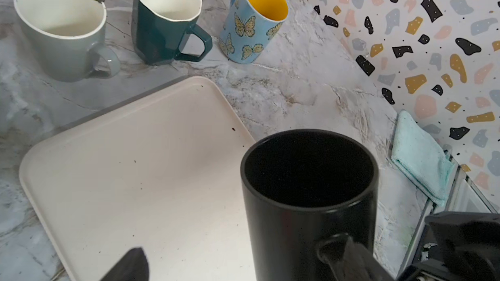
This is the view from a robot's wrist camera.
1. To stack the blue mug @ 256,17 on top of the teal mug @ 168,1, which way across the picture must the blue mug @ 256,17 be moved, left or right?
Left.
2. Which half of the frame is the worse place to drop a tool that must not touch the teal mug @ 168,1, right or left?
Left.
